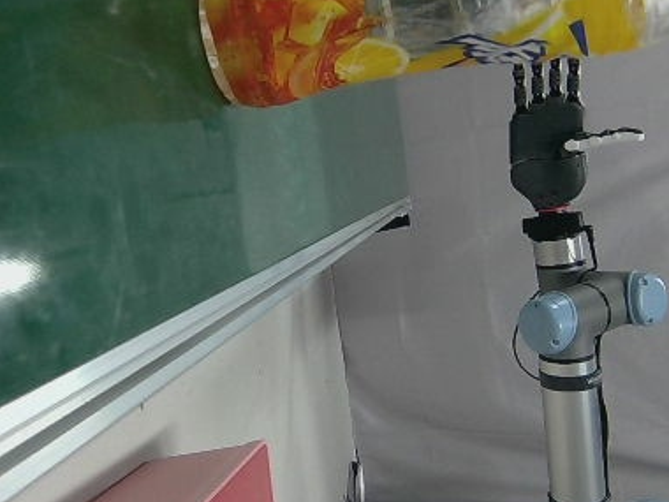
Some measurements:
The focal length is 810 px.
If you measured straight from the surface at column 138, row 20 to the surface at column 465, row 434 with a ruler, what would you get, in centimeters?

146.9 cm

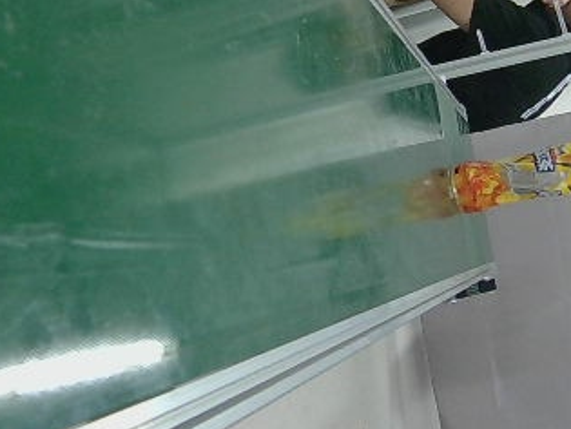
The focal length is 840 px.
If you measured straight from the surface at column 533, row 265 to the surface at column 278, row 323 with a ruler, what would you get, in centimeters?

141.2 cm

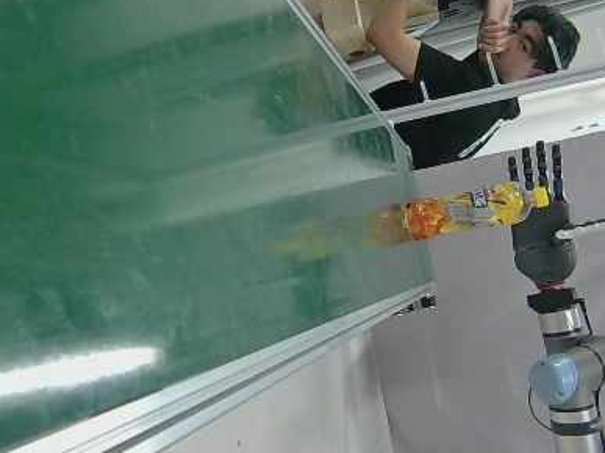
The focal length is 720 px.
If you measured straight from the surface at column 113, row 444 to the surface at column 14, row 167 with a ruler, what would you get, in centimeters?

8.5 cm

